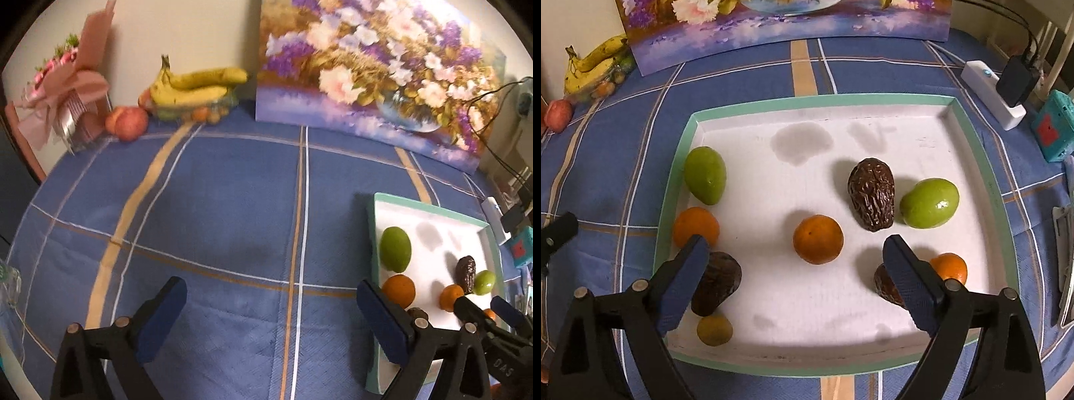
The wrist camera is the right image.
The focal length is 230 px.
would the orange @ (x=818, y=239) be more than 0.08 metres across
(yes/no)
No

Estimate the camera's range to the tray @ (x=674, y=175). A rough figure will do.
19 centimetres

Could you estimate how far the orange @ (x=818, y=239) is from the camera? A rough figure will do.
15 centimetres

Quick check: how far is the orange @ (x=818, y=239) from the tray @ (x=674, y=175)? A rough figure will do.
14 centimetres

